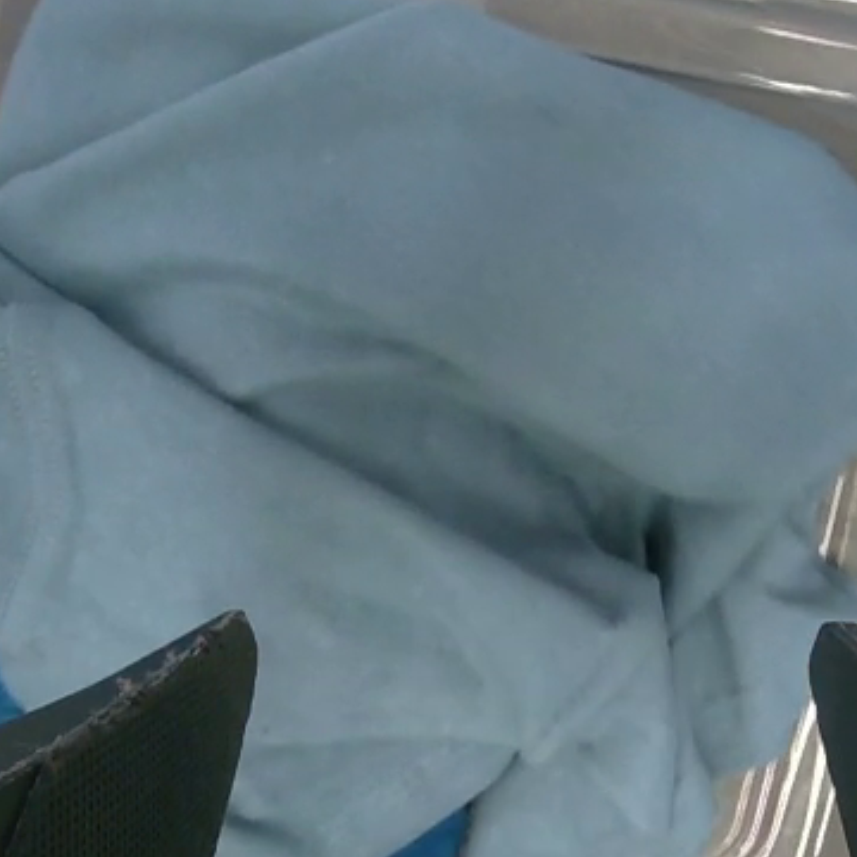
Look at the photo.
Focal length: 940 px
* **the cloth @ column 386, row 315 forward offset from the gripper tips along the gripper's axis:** 0.084m.
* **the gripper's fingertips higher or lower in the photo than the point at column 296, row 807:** Higher.
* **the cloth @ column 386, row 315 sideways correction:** Left 0.034m.
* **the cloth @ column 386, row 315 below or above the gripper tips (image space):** Above.
